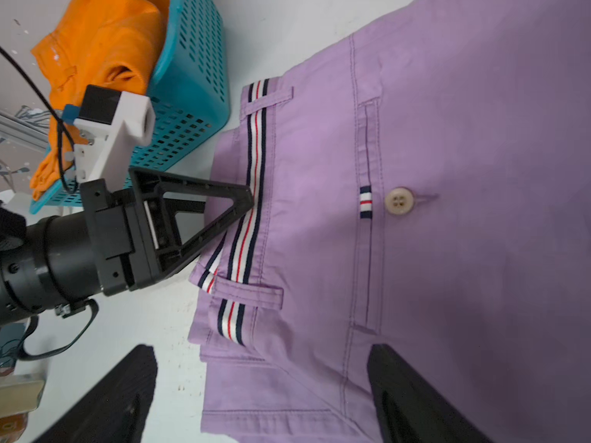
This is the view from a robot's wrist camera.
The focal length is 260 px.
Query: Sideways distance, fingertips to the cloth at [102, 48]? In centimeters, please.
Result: Left 15.2 cm.
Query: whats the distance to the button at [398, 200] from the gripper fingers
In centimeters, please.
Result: 12.0 cm.
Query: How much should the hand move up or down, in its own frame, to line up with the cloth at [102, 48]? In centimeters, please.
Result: Up 10.6 cm.
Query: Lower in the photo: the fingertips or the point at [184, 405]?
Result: The point at [184, 405].
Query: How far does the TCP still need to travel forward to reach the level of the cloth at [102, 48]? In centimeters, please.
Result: 22.3 cm.
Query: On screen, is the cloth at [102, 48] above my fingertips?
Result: Yes.
